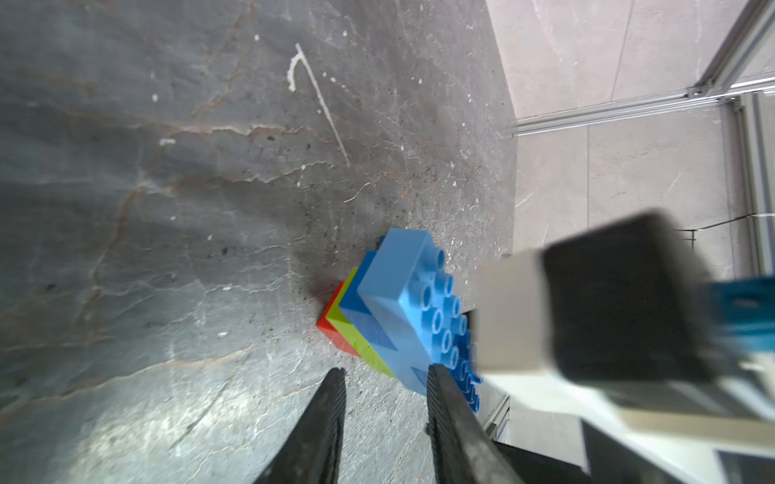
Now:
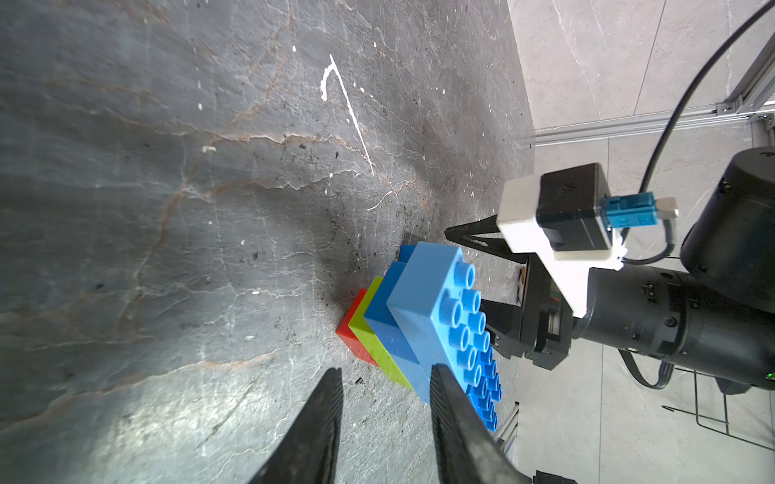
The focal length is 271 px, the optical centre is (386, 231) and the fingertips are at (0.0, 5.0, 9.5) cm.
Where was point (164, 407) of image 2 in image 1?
[132, 408]
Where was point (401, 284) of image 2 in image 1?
[372, 271]
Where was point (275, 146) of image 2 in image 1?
[240, 138]
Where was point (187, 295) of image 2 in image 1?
[151, 293]
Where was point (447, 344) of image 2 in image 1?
[420, 328]
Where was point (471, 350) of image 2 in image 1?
[445, 333]
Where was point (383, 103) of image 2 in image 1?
[356, 93]
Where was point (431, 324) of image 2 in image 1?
[400, 308]
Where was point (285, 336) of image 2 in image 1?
[261, 331]
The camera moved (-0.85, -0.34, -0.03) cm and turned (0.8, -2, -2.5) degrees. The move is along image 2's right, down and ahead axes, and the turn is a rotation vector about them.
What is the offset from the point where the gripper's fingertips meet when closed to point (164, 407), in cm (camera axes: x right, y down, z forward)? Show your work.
Match in image 1: (132, 408)
Lens distortion: small
Without the rotation = (132, 408) rotated by (-0.8, 2, 2.5) degrees = (140, 397)
Parallax in x = 140 - 164 = -24 px
Pixels from centre = 140 - 386 = -246 px
Depth = (focal length * move right - pixels from centre * move ahead) / parallax = (271 * (-0.85) - (-246) * (-0.03)) / (-24) = (-230.35 - 7.38) / (-24) = -237.73 / (-24) = 9.9 cm
Right of the camera: about -8.1 cm
Down from the camera: about 6.0 cm
From the fingertips = (right, down, depth) - fingertips = (-8.1, 6.0, 9.9) - (0.0, 5.0, 9.5) = (-8.1, 1.0, 0.4) cm
Between the fingers? no
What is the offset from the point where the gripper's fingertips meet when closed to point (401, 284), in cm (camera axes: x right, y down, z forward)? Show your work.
Match in image 1: (372, 271)
Lens distortion: small
Without the rotation = (372, 271) rotated by (-0.8, 2, 2.5) degrees = (380, 274)
Parallax in x = 380 - 401 = -21 px
Pixels from centre = 380 - 386 = -6 px
Depth = (focal length * move right - pixels from centre * move ahead) / parallax = (271 * (-0.85) - (-6) * (-0.03)) / (-21) = (-230.35 - 0.18) / (-21) = -230.53 / (-21) = 11.0 cm
Right of the camera: about 0.6 cm
Down from the camera: about 2.0 cm
From the fingertips = (right, down, depth) - fingertips = (0.6, 2.0, 11.0) - (0.0, 5.0, 9.5) = (0.6, -3.0, 1.5) cm
Between the fingers? no
